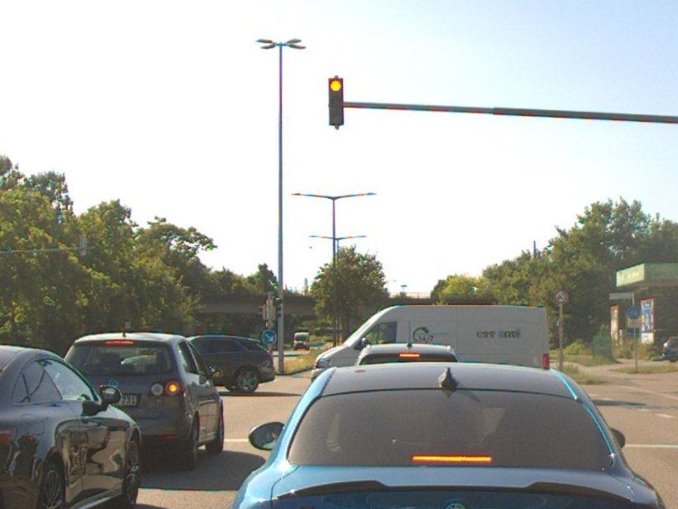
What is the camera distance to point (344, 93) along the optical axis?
2465 centimetres

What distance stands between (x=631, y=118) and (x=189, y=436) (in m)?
12.1

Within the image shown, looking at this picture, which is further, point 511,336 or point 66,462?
point 511,336

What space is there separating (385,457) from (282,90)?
191 feet

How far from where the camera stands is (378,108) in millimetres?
24867

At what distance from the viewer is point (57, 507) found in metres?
9.74

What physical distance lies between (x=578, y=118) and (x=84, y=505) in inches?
588

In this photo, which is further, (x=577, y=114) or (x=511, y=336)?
(x=511, y=336)

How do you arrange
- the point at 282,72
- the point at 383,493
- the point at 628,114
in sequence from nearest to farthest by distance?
the point at 383,493
the point at 628,114
the point at 282,72

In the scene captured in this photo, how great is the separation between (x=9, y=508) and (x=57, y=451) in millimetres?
841

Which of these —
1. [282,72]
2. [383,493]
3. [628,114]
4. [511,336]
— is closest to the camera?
[383,493]

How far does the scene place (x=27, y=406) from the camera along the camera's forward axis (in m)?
9.62

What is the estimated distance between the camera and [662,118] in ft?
80.7

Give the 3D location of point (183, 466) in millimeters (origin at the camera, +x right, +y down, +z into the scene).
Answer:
(-1872, 2438, 16405)

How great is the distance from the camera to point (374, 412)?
5251 millimetres

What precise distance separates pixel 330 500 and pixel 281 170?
57698mm

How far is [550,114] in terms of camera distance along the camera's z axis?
2470cm

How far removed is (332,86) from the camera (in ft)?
80.7

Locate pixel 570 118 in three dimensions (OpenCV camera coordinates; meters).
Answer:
(4.25, -2.38, 24.89)

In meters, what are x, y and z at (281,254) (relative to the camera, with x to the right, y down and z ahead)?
(-2.59, 0.03, 61.78)

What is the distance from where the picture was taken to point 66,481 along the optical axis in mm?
9922

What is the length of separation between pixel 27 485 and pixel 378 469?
179 inches
